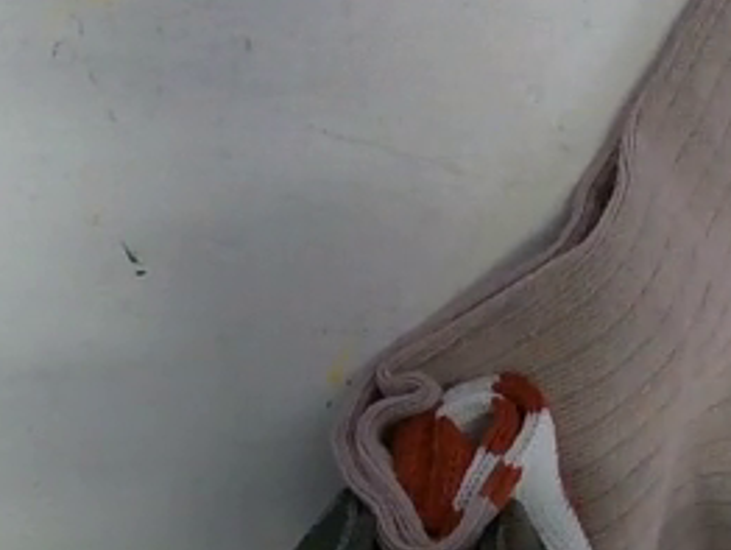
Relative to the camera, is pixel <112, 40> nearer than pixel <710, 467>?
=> yes
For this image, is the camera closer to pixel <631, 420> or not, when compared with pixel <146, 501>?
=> no
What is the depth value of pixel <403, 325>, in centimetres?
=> Looks like 15.0 cm.
